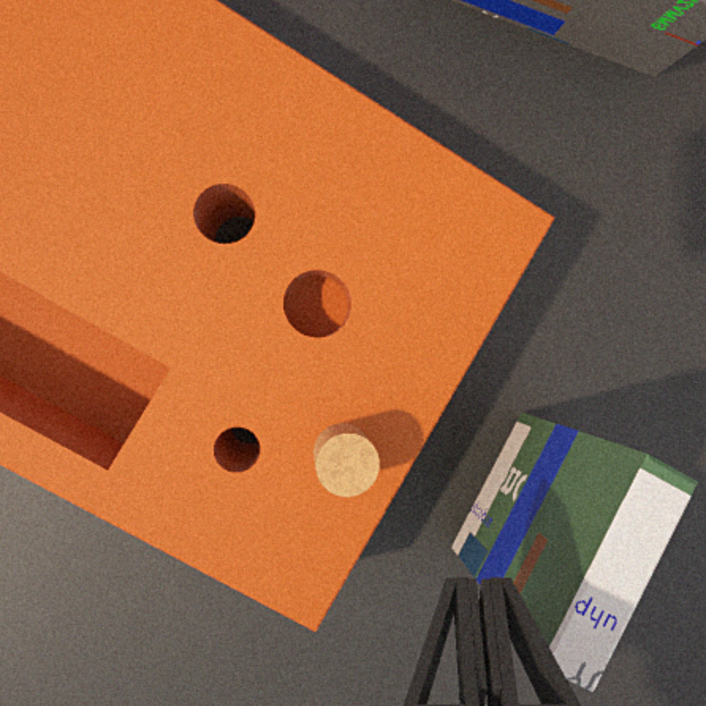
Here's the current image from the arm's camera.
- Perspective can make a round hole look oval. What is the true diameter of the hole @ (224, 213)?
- 1.2 centimeters.
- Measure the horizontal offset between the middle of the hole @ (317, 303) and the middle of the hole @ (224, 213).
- 2.6 centimeters.
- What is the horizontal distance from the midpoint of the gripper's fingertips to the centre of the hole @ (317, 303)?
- 5.5 centimeters.
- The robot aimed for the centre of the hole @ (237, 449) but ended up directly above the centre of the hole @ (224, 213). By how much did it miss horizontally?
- 4.8 centimeters.
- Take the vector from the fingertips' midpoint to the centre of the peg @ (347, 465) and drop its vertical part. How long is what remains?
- 2.7 centimeters.
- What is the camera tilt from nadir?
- 5°.
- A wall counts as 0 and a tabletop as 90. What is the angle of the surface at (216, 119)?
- 90°.
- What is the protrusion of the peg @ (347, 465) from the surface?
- 1.7 centimeters.
